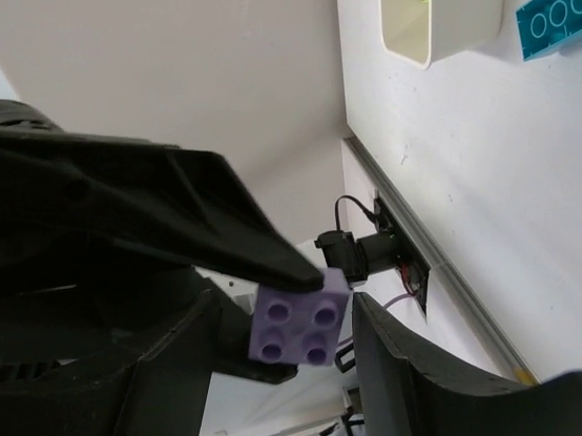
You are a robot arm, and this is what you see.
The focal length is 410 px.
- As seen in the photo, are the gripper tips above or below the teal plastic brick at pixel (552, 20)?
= below
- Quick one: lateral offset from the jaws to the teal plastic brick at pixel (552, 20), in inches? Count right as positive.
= 5.8
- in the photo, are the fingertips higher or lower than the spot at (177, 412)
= higher
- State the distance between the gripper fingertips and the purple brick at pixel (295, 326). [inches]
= 0.5
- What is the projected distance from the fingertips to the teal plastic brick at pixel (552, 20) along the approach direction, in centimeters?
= 16.4
